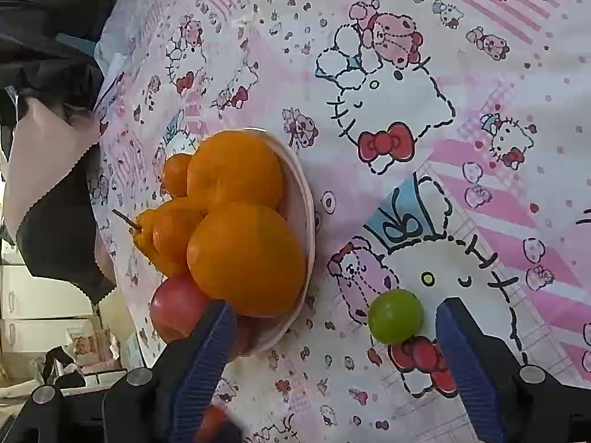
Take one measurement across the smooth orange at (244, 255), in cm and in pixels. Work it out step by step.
Real size ≈ 7.8 cm
Opposite edges: (196, 228), (301, 287)
Size in the image = √((301 − 196)² + (287 − 228)²) = 120 px
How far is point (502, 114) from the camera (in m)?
0.18
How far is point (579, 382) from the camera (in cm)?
13.7
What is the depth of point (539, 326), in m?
0.16
